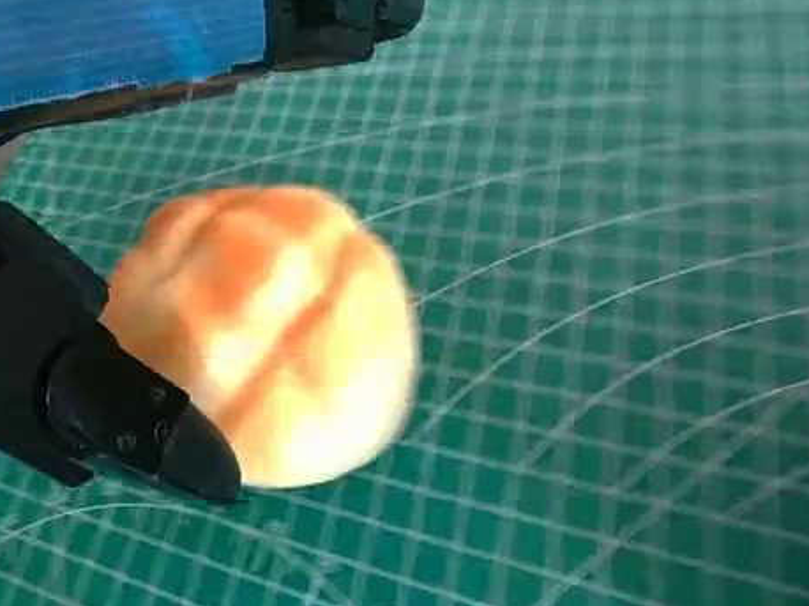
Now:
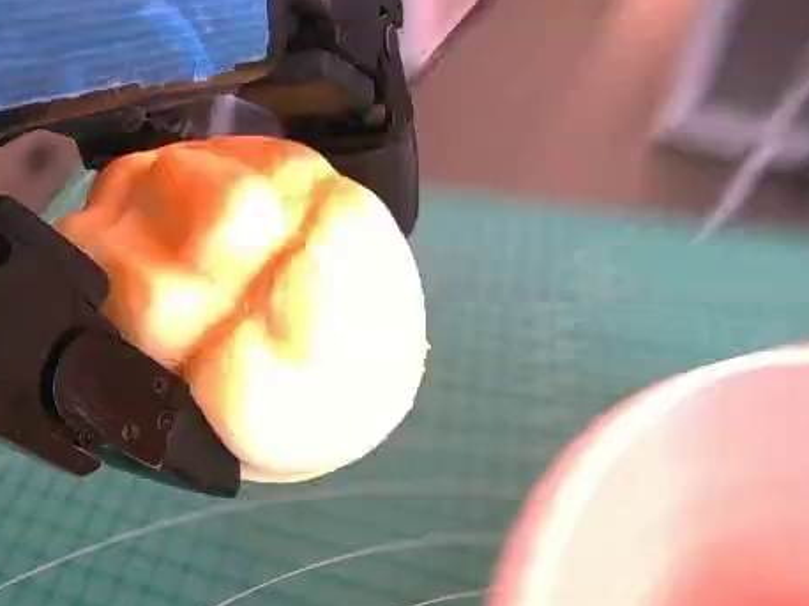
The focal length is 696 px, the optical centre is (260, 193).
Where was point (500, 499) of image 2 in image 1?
[740, 161]
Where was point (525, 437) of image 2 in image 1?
[769, 85]
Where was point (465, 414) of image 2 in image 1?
[680, 72]
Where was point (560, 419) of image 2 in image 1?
out of view
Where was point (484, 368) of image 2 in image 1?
[701, 14]
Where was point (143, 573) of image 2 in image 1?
hidden
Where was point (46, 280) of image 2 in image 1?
on the gripper
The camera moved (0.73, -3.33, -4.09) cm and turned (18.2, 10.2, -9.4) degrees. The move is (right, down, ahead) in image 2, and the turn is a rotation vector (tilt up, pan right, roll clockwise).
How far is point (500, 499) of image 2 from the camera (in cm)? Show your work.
Match in image 1: (740, 161)
Lens distortion: small
Corrected for the turn = (740, 161) rotated by (-18.2, -10.2, 9.4) degrees = (576, 445)
Parallax in x = 576 - 500 = 76 px
Pixels from centre = 576 - 260 = 316 px
Depth = (focal length × move right - pixels from centre × move ahead) / parallax = (696 × 0.73 - 316 × (-4.09)) / 76 = (508.08 - (-1292.44)) / 76 = 1800.52 / 76 = 23.7 cm
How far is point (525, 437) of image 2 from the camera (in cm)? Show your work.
Match in image 1: (769, 85)
Lens distortion: small
Corrected for the turn = (769, 85) rotated by (-18.2, -10.2, 9.4) degrees = (599, 376)
Parallax in x = 599 - 525 = 74 px
Pixels from centre = 599 - 260 = 339 px
Depth = (focal length × move right - pixels from centre × move ahead) / parallax = (696 × 0.73 - 339 × (-4.09)) / 74 = (508.08 - (-1386.51)) / 74 = 1894.59 / 74 = 25.6 cm
